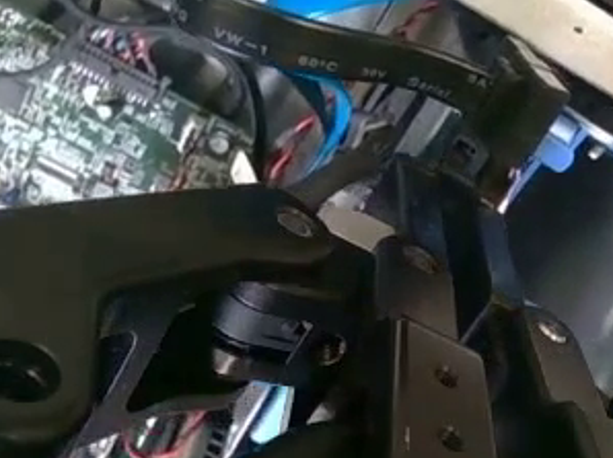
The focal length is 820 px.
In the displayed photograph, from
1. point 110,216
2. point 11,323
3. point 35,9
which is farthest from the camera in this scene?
point 35,9

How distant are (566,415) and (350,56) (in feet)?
0.180

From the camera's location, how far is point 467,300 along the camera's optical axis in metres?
0.132

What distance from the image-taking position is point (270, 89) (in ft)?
0.931

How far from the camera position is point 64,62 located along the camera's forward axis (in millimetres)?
294

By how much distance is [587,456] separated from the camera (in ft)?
0.293

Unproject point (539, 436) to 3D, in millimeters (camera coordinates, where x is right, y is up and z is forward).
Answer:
(30, -26, 101)

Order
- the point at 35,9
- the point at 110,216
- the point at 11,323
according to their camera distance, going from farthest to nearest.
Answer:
the point at 35,9
the point at 110,216
the point at 11,323

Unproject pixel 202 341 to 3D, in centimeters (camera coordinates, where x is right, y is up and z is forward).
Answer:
(-1.3, -1.5, 10.9)

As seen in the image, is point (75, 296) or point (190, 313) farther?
point (190, 313)

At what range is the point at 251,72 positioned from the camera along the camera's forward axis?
0.287 meters

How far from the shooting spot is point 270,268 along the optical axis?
105 millimetres

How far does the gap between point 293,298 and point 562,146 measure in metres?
0.065

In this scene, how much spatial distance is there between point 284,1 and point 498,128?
0.046m

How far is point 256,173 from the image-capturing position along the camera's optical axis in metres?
0.254

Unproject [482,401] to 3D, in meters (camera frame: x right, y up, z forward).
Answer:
(0.020, -0.020, 0.090)

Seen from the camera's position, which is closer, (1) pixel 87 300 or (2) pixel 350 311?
(1) pixel 87 300

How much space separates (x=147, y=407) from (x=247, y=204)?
0.030 m

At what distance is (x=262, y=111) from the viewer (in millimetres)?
275

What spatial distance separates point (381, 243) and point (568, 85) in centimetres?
5.1

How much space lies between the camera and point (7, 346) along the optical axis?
3.00 inches

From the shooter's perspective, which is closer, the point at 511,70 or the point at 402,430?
the point at 402,430
